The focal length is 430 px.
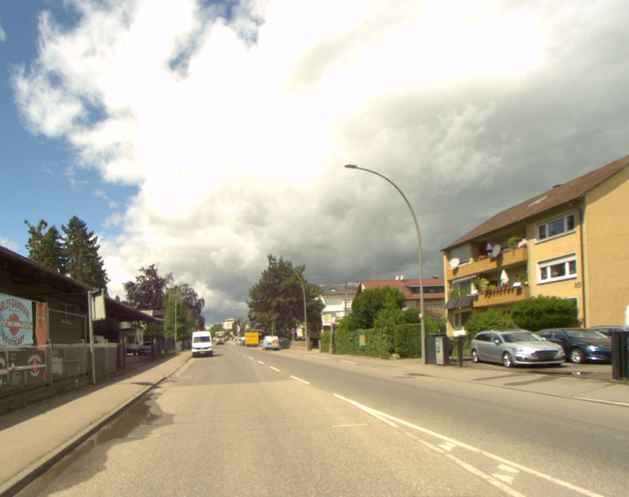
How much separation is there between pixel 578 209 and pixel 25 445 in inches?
1283

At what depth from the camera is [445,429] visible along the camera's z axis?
24.3ft

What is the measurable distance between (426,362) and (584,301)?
43.2ft

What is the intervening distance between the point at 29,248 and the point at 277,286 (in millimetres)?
39686

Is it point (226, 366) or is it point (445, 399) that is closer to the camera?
point (445, 399)

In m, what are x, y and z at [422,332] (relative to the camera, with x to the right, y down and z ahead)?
(6.06, 5.05, 26.46)

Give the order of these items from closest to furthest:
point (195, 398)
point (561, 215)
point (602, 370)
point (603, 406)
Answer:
point (603, 406) → point (195, 398) → point (602, 370) → point (561, 215)

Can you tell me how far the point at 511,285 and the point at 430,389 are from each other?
23869mm

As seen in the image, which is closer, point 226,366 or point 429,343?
point 429,343

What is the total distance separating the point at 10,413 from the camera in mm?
7305

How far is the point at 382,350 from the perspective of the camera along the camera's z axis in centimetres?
2697

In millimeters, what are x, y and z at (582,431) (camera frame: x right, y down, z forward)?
(4355, 3102, 7715)

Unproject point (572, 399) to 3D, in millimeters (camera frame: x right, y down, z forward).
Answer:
(6042, 3746, 11273)

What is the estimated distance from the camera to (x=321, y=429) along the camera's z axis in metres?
7.27

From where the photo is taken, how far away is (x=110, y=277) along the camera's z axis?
64.6 m

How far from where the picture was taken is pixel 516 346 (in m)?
18.2

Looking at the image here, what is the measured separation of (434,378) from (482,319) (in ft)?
64.3

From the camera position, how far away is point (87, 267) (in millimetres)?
61027

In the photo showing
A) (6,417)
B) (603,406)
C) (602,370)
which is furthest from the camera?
(602,370)

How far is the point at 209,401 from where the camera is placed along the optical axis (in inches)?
421

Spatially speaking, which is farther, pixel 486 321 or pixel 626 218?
pixel 486 321

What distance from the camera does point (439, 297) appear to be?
70410 mm

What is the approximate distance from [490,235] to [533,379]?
24895mm
